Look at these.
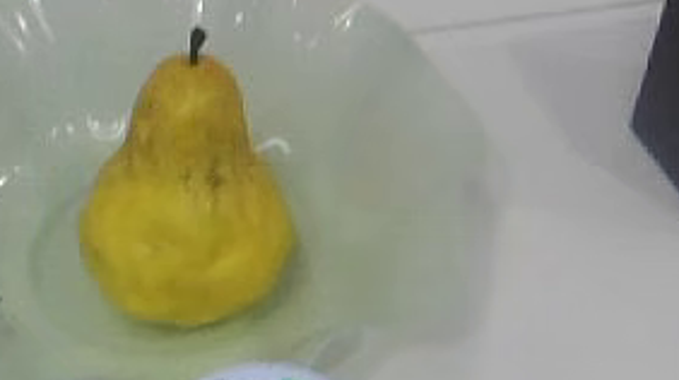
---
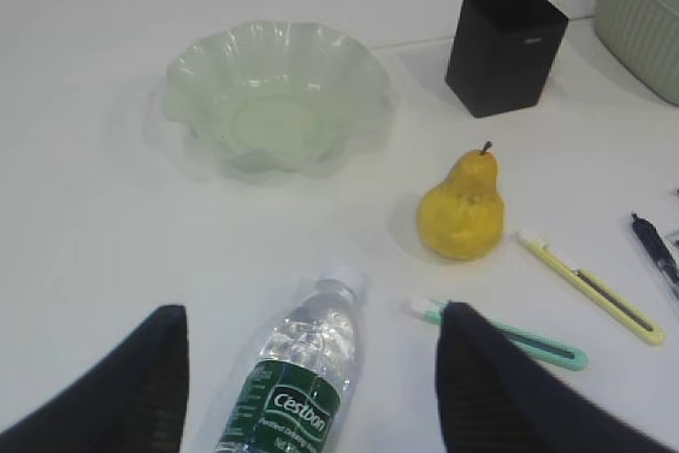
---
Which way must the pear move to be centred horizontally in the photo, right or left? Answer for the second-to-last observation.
Right
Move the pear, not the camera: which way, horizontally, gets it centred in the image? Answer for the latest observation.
Left
